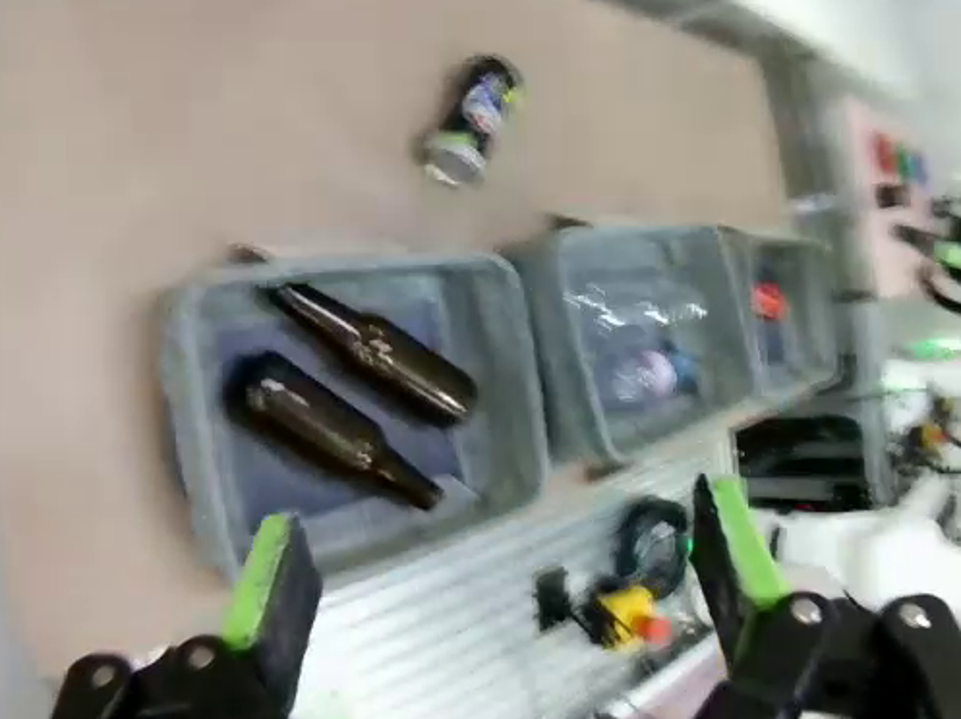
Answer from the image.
Input: If you slide a sheet of paper down over the printed photo from its top edge, which of the black can @ (490, 87) or the brown bottle @ (273, 401) gets hidden first?
Output: The black can.
Input: Sliding the brown bottle @ (273, 401) straight sideways out of the frame, which way is the longer trip, left or right?
Output: Right.
Input: Say someone nudges the brown bottle @ (273, 401) straight toward the middle of the picture. Would it slide right or left?
Output: Right.
